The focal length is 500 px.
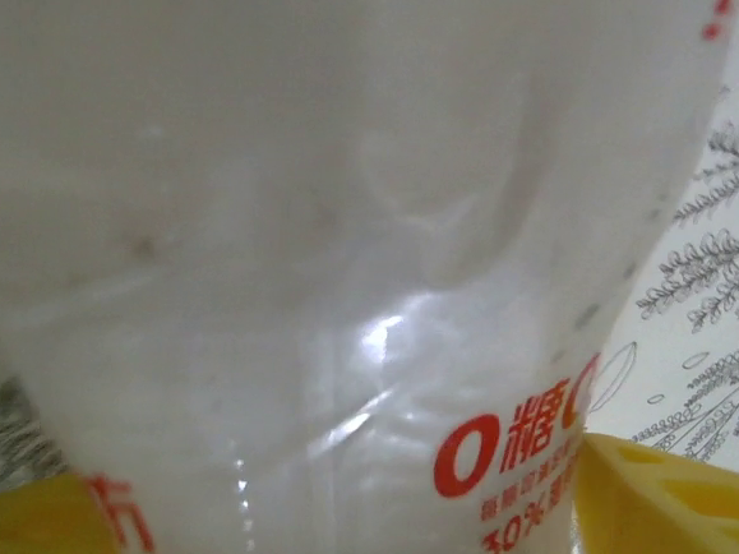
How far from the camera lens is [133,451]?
6.9cm

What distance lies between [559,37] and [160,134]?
6.2cm

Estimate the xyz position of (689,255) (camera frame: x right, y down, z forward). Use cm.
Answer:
(6.7, -0.4, 10.4)

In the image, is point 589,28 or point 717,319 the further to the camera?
point 717,319

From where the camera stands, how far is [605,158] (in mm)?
88

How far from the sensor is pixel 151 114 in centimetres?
6.8

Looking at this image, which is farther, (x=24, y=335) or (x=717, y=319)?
(x=717, y=319)

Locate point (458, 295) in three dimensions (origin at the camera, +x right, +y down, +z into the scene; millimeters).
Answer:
(14, 3, 81)

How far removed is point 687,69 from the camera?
0.084m

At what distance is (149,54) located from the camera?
65mm

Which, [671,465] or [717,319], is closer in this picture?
[671,465]

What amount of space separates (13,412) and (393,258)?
0.229 ft

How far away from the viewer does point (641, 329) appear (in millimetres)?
110

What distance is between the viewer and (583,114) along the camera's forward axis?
0.274 feet

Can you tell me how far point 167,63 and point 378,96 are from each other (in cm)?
2.9

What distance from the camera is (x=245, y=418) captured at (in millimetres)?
69

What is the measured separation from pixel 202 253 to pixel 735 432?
15.1cm

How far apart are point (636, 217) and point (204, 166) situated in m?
0.079

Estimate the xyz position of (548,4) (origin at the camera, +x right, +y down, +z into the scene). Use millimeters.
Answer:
(27, -41, 74)

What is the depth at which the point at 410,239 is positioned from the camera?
0.079 m
